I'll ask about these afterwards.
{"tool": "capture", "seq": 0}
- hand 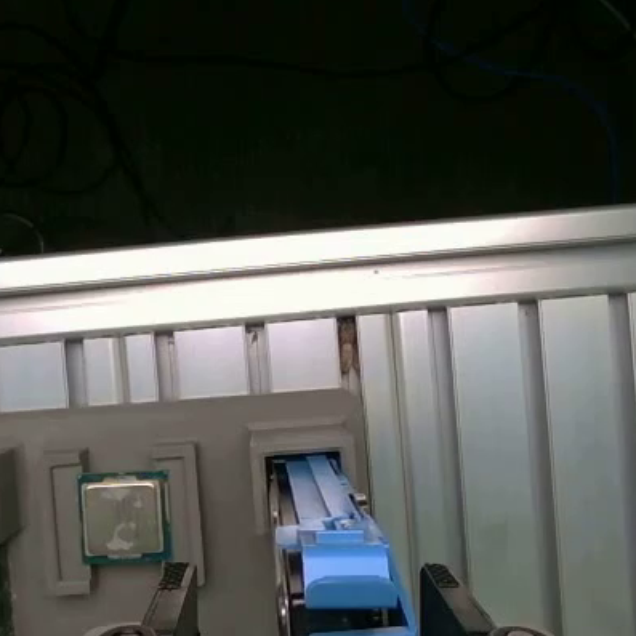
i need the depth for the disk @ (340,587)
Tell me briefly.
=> Approximately 115 millimetres.
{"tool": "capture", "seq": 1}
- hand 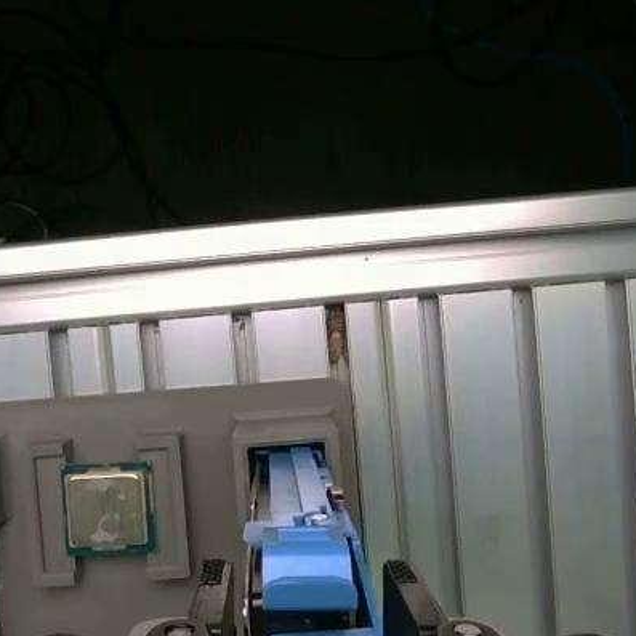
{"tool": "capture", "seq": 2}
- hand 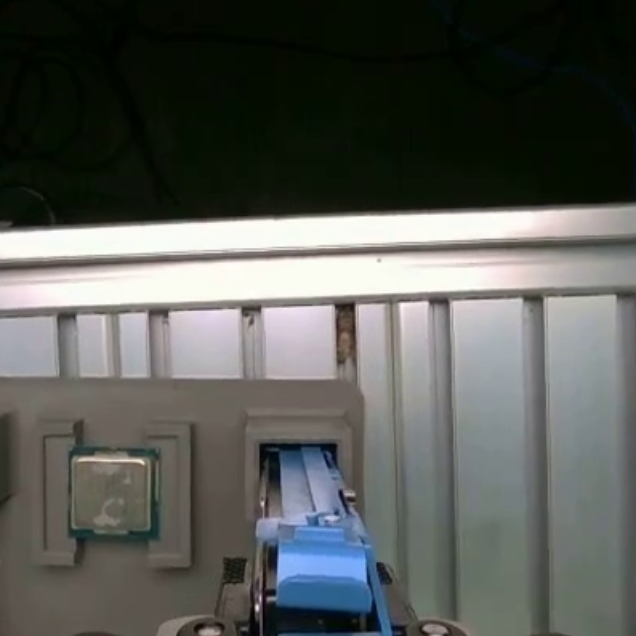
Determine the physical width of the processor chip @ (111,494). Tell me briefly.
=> About 36 millimetres, judging by the image.
